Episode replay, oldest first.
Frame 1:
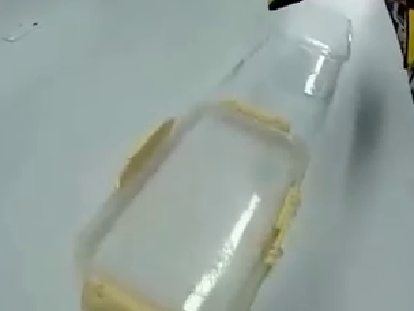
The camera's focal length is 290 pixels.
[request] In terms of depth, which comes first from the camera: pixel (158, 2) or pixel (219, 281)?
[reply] Pixel (219, 281).
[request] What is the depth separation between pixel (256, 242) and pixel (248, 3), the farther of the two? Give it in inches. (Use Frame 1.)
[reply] 12.2 inches.
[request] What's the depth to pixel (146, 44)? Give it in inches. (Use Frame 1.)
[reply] 13.3 inches.
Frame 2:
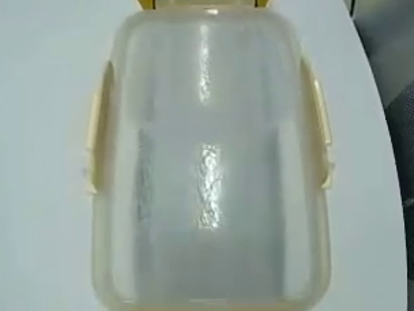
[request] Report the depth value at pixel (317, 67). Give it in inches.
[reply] 10.6 inches.
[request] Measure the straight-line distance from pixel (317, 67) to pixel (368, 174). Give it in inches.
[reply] 4.6 inches.
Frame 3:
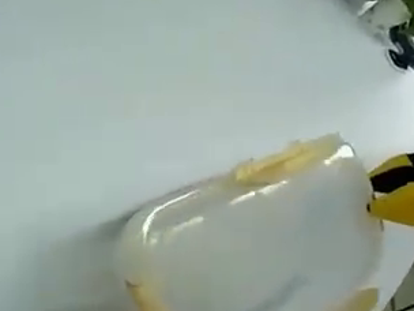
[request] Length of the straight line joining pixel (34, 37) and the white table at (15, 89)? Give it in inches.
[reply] 1.7 inches.
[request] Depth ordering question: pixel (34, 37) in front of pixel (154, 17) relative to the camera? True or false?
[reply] True.
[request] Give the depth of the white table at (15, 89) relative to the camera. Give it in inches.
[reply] 6.0 inches.
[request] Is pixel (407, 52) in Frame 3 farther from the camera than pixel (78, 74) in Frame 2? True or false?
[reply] True.
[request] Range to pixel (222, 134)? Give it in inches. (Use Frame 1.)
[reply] 9.4 inches.
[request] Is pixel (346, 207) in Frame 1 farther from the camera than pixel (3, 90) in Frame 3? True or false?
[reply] True.
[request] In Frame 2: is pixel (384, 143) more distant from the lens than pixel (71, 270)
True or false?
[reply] True.
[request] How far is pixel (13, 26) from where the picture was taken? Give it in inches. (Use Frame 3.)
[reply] 6.3 inches.
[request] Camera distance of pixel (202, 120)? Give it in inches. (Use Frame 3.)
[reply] 8.5 inches.
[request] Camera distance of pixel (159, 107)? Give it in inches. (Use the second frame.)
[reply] 7.8 inches.
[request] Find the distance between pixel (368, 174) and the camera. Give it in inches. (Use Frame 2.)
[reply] 9.0 inches.
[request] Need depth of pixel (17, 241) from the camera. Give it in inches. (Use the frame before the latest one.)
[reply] 8.0 inches.
